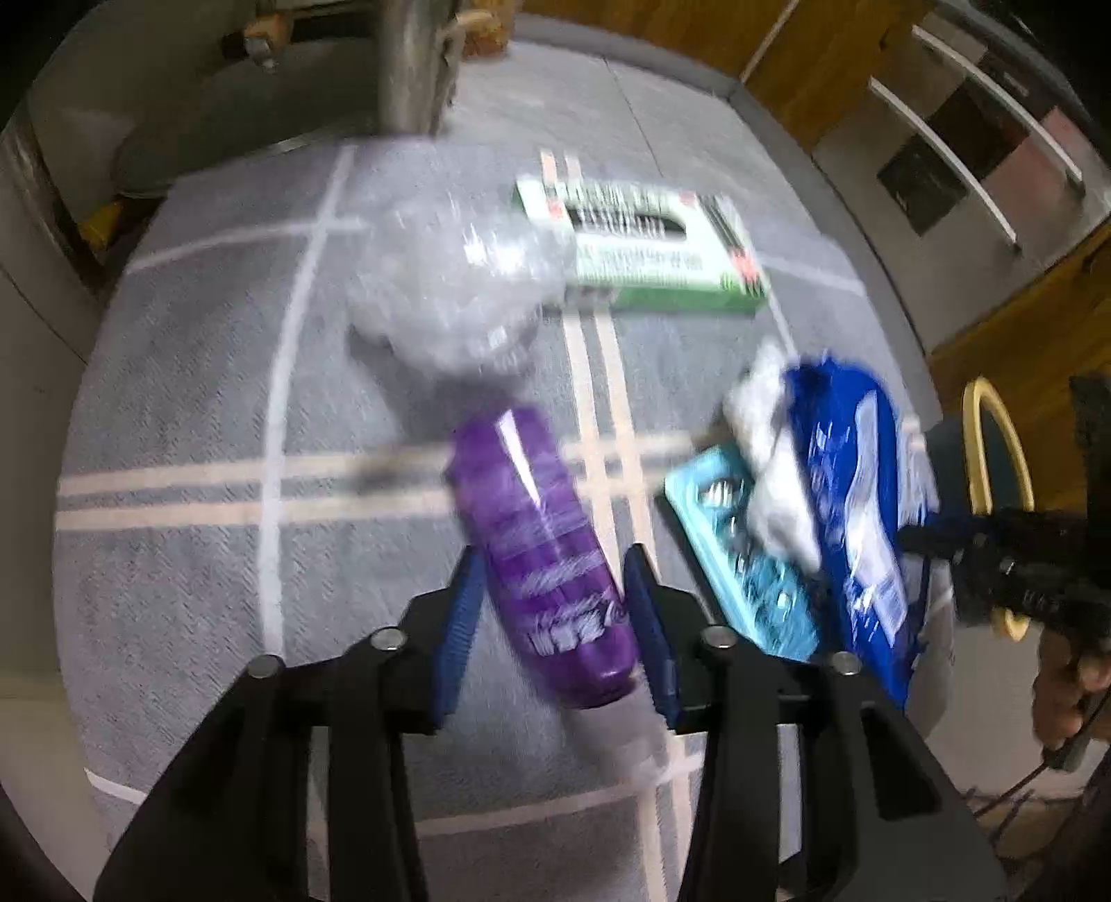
Hey, how wide's the purple bottle in centimetres?
3.2cm
